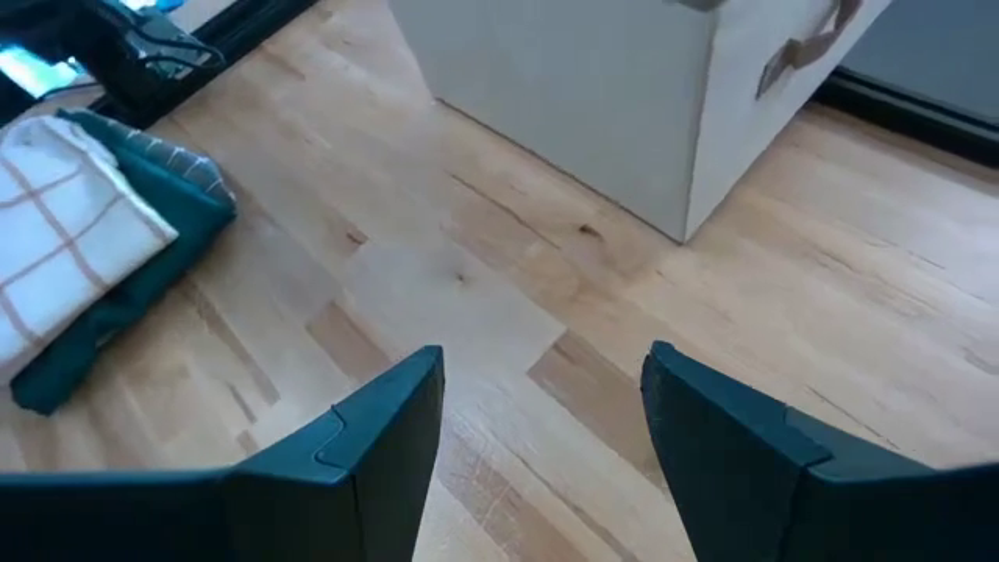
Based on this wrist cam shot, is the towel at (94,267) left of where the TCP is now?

Yes.

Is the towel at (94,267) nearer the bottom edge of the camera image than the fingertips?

No.

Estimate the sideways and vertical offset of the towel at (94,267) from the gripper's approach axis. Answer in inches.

It's 13.0 inches to the left and 2.8 inches down in the gripper's frame.

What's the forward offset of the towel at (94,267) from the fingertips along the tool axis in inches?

Close to 10.8 inches.

